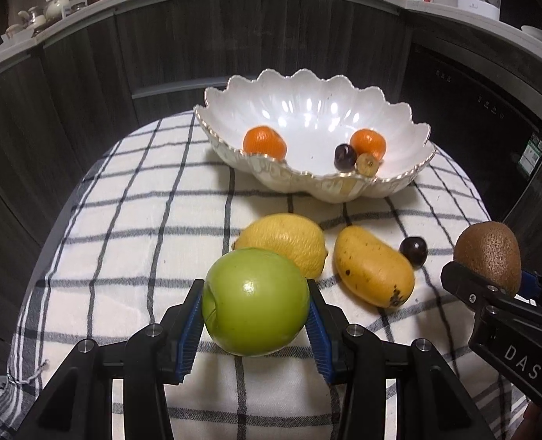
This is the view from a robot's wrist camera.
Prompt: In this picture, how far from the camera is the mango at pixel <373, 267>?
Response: The mango at pixel <373, 267> sits about 0.156 m away.

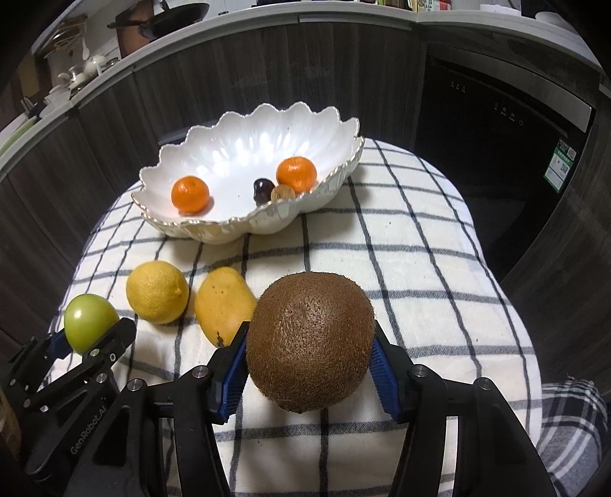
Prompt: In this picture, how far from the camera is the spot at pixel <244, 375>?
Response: The spot at pixel <244, 375> sits about 0.088 m away.

